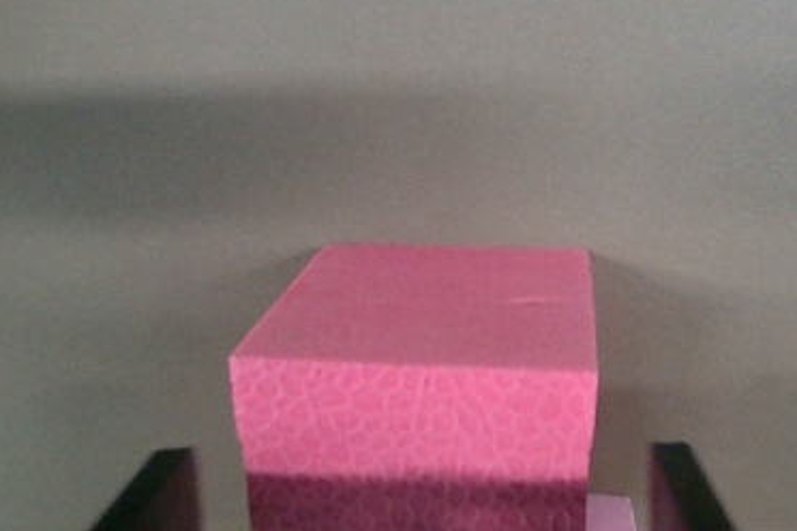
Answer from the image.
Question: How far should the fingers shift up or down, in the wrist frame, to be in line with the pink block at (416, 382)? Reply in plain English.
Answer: The gripper-frame vertical offset from the gripper line to the pink block at (416, 382) comes out to 0.028 m up.

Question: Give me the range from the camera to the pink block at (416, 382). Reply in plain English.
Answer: The pink block at (416, 382) has a depth from the camera of 0.132 m.

